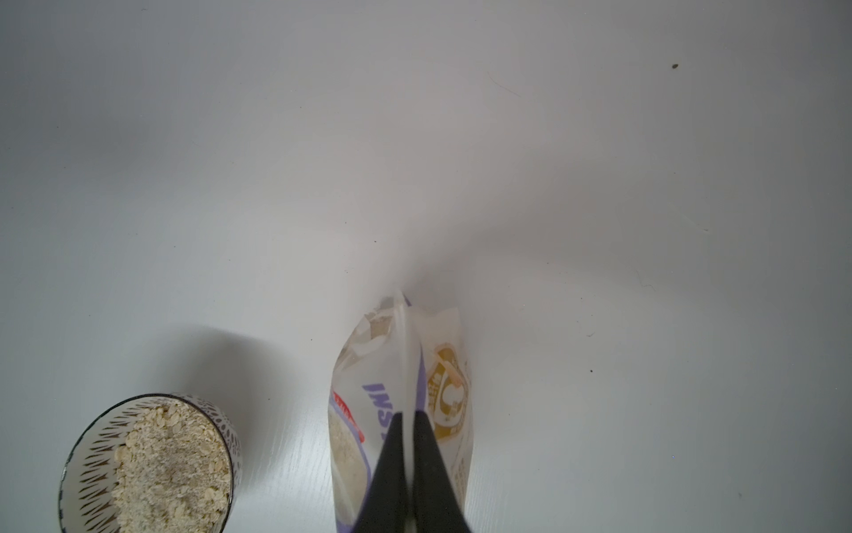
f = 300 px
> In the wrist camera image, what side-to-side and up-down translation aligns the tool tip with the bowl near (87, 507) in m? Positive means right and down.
[-0.228, 0.149]
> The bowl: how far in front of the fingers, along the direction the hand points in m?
0.050
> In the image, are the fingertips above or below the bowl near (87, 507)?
above
